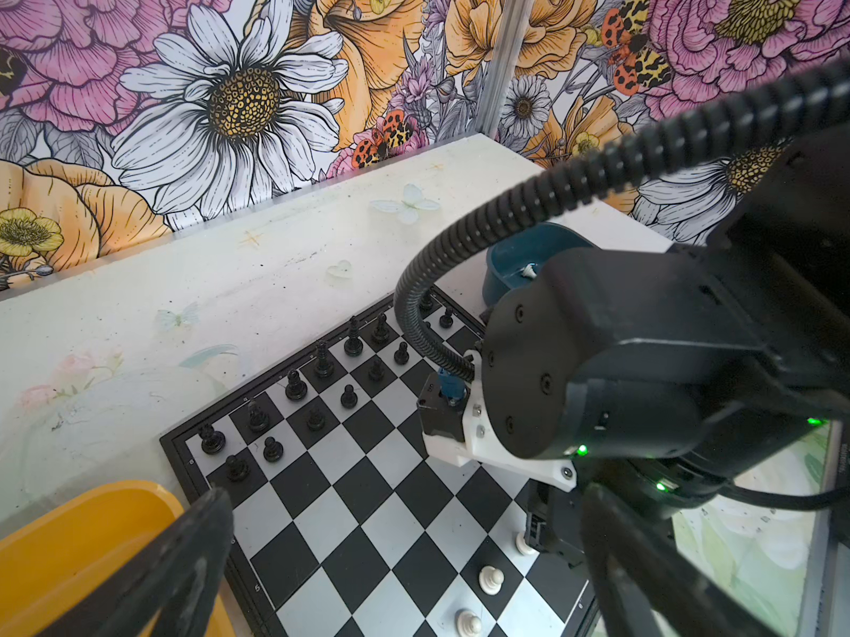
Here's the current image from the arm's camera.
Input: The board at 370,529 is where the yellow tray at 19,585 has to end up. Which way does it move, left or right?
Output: right
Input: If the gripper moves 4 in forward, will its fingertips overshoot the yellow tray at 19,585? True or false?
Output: true
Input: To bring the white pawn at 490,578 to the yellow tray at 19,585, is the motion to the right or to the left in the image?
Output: left
